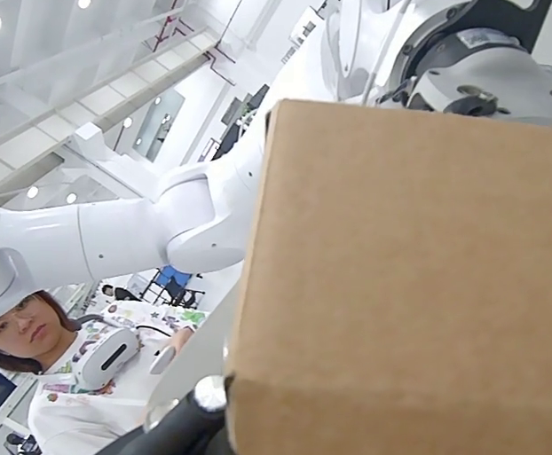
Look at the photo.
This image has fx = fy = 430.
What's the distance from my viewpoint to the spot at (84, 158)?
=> 18.3 feet
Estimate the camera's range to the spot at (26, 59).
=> 16.7 feet
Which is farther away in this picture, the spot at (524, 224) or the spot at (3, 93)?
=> the spot at (3, 93)
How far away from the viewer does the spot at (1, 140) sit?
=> 16.9 feet
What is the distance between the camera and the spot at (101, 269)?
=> 1.6 feet
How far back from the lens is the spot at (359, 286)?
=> 0.2 feet
